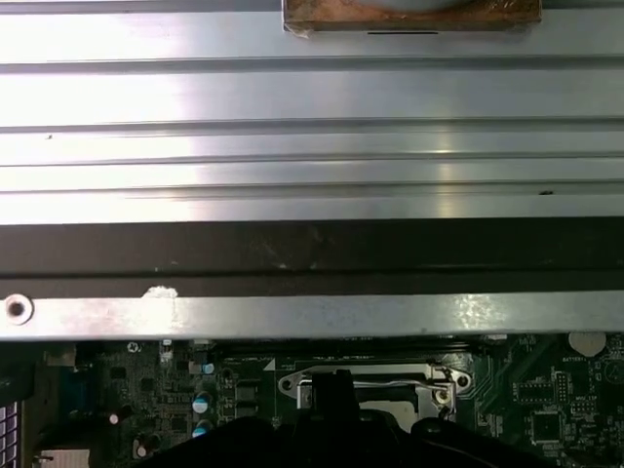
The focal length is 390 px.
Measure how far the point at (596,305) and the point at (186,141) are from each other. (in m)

about 0.228 m

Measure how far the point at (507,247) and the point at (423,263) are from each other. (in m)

about 0.013 m

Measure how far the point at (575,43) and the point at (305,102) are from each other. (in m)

about 0.174 m

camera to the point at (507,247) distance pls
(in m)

about 0.060 m

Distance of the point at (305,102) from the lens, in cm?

about 23.9 cm

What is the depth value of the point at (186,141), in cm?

about 24.0 cm

